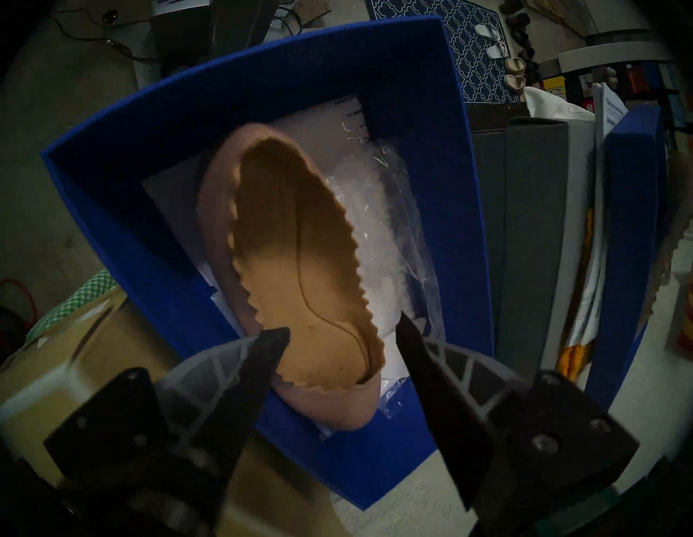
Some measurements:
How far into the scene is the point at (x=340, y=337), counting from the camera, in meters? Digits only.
0.20
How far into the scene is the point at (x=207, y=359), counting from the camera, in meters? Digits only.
0.09
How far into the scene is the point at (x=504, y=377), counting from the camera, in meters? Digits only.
0.07
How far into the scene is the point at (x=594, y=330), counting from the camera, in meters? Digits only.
0.20
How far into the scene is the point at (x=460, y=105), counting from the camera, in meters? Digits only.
0.13
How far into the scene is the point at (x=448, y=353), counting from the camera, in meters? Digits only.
0.09
